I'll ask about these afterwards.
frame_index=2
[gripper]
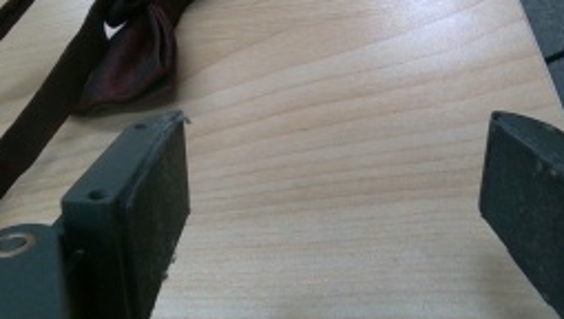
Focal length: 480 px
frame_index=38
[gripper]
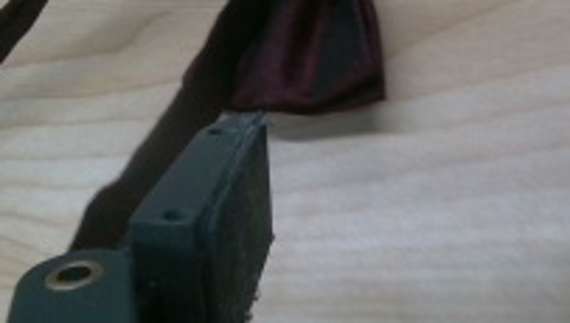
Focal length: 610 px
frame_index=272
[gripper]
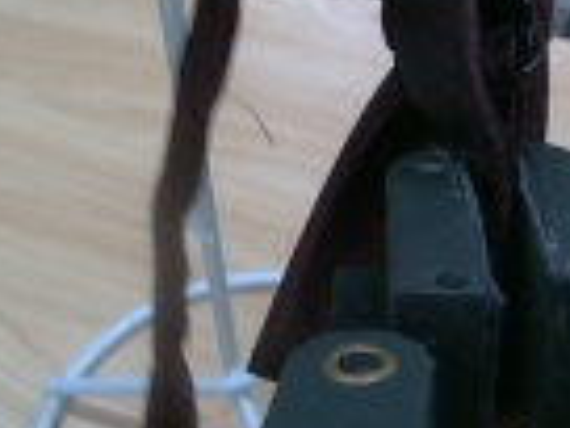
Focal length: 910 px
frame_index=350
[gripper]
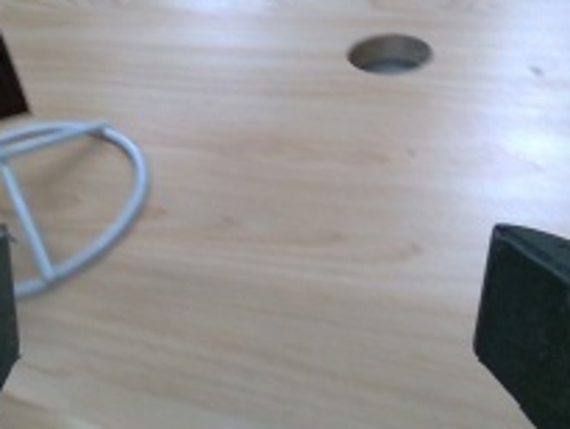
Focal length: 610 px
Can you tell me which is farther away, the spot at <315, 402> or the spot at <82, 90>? The spot at <82, 90>.
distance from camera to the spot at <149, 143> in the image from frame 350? 33.1 centimetres.
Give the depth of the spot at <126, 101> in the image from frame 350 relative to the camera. 36.6 centimetres.
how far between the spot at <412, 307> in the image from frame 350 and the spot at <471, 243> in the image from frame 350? 4.3 centimetres.
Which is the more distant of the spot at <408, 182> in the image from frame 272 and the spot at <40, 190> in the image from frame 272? The spot at <40, 190> in the image from frame 272.
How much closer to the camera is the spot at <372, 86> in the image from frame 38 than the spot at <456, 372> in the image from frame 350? 7.5 centimetres.
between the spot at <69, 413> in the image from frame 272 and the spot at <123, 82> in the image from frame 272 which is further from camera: The spot at <123, 82> in the image from frame 272.
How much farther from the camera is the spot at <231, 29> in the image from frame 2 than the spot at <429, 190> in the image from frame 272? 10.7 centimetres.
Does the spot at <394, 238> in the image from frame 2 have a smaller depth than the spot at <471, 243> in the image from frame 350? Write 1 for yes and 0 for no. 1
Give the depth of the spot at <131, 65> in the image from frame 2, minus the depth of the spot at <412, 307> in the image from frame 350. -5.5 centimetres.
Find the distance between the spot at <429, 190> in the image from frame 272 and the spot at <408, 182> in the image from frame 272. 0.3 centimetres.
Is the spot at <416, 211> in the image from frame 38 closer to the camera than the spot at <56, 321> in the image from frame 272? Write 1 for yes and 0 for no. 1
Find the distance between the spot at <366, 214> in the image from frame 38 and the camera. 14.6 centimetres.
